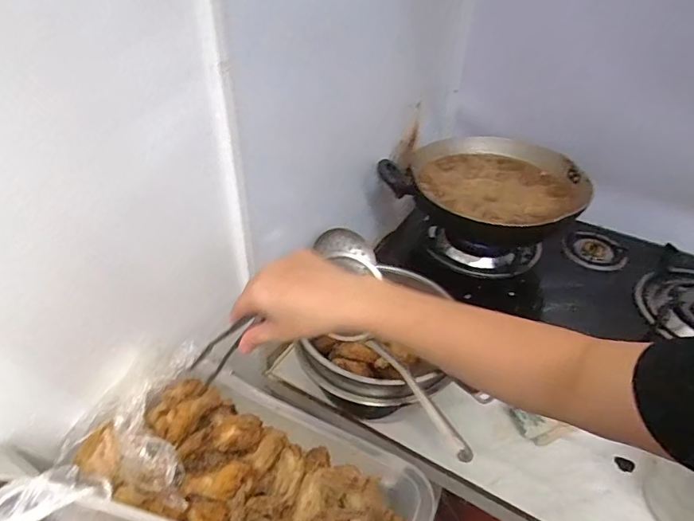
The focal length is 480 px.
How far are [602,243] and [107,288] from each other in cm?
81.3

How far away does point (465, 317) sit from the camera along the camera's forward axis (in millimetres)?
400

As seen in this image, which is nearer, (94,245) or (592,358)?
(592,358)

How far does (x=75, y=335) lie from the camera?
0.531m

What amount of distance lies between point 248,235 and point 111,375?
0.741ft

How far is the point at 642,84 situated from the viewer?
0.843 m

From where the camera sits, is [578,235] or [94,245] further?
[578,235]

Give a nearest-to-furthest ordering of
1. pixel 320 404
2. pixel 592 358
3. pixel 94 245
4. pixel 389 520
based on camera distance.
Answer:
pixel 592 358
pixel 389 520
pixel 94 245
pixel 320 404

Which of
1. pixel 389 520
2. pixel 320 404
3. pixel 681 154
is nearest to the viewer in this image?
pixel 389 520

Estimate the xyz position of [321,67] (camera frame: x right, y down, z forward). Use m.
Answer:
(-0.052, -0.401, 1.004)

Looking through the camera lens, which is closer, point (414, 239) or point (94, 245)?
point (94, 245)

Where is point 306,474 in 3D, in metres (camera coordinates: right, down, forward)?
(-0.040, 0.214, 0.483)

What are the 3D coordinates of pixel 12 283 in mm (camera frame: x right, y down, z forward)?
(-341, 23, 492)

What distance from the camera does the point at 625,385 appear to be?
1.188 ft

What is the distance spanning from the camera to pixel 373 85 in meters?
1.027

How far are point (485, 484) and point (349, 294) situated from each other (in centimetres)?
41.5

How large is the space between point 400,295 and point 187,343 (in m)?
0.292

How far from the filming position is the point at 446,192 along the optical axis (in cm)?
84.3

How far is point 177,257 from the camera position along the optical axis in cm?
57.7

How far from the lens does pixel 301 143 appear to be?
3.085 ft

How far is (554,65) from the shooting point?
2.732 feet

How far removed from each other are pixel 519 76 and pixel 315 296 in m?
0.700

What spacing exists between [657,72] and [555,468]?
66.2cm
